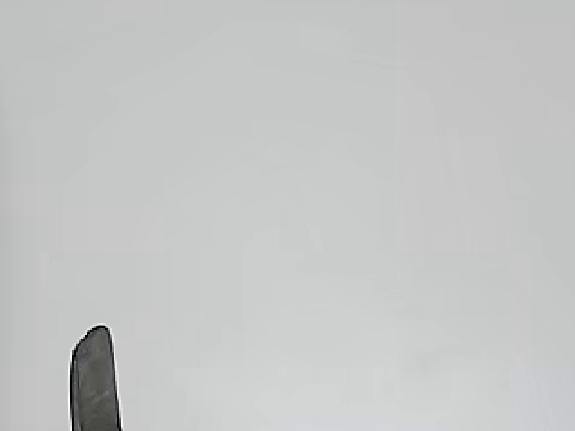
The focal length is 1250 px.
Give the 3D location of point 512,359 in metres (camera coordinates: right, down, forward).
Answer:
(0.054, 0.035, 0.295)

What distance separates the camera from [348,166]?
323 millimetres

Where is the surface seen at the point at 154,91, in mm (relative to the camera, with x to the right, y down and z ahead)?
(-36, -34, 337)

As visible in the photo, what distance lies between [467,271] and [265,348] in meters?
0.054

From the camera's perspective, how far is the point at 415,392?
0.294 m

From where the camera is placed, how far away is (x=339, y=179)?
1.054ft

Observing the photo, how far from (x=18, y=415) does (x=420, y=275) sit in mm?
105

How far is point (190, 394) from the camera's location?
296 mm

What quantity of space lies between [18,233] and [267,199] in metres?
0.066

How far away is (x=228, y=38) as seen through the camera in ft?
1.127

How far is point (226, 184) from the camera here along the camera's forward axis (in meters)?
0.322

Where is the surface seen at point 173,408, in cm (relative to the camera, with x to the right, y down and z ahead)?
(-2.7, 4.6, 29.5)

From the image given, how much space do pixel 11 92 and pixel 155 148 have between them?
48mm

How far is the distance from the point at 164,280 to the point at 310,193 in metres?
0.043

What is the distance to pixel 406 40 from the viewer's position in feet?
1.115

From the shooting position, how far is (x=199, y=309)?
0.306 m

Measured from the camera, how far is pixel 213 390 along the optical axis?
0.971 ft
